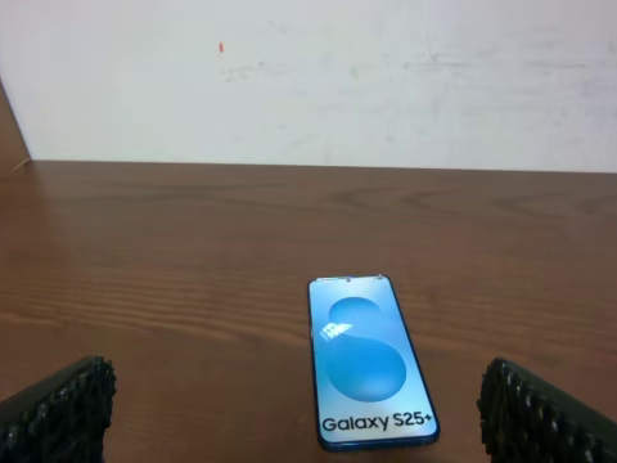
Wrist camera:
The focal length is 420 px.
Should the TCP slide left or right to align with the phone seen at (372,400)? Reply in plain English.
=> The phone is positioned to the gripper's right.
From the tips of the fingers, how far forward along the approach axis is the phone? Reply in plain English.
=> The axial distance from the jaws to the phone is 124 millimetres.
Say whether I should move up or down, in my camera's view, to point at the phone. Reply in plain English.
=> To point right at the phone, the image-frame shift for the gripper is down.
